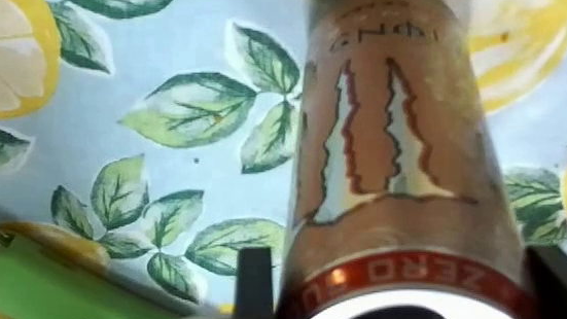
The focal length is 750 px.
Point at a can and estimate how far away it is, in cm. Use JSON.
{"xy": [405, 239], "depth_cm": 14.2}
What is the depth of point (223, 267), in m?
0.343
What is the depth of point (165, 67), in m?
0.287
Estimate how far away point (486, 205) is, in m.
0.157
